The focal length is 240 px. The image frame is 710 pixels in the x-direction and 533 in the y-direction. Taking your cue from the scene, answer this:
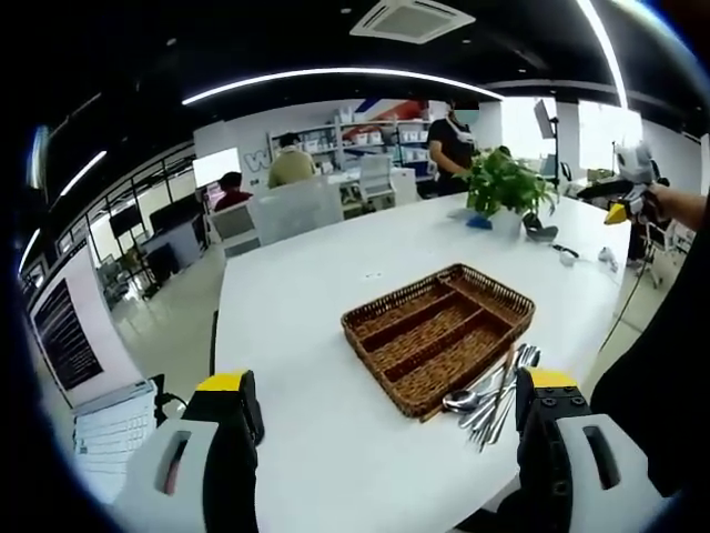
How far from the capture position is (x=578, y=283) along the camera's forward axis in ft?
1.680

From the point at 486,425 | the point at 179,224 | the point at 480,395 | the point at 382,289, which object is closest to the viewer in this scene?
the point at 486,425

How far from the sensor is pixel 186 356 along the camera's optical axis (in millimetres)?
1410

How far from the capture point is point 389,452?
0.873 feet

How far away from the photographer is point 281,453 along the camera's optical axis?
26.1 cm

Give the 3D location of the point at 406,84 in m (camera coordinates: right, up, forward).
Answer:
(0.663, 4.254, 3.996)

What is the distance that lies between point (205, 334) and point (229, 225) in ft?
3.282

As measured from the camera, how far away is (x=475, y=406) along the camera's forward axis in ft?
0.986

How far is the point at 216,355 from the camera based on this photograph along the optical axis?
17.75 inches

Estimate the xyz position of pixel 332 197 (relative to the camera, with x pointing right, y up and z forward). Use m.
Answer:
(-0.251, 0.425, 1.242)

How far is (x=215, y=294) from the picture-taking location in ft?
7.250

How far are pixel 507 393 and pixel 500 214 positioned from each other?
2.359 feet

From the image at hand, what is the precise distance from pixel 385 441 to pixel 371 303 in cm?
29.2

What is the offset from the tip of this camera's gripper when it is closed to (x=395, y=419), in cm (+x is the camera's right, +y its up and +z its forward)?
(3.1, -17.7, 19.1)

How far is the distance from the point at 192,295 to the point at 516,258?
10.530ft

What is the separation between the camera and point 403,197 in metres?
3.103

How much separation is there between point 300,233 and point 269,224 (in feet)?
0.591

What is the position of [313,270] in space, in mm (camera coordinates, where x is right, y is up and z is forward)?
(-215, 10, 771)

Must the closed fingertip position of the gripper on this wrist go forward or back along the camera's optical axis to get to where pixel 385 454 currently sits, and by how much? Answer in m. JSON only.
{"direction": "forward", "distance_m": 0.140}

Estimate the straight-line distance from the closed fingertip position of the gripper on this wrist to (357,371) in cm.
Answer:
31.3

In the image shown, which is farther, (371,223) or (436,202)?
(436,202)

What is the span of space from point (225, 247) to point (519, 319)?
213.0 centimetres

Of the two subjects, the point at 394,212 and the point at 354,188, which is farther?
the point at 354,188

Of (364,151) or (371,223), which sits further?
(364,151)

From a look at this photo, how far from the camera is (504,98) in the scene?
12.695 ft

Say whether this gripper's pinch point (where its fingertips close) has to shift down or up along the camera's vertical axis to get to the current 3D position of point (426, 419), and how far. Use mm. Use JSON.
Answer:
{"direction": "down", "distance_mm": 174}

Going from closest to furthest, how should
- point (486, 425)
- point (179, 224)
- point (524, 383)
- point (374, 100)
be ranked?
point (524, 383) → point (486, 425) → point (179, 224) → point (374, 100)
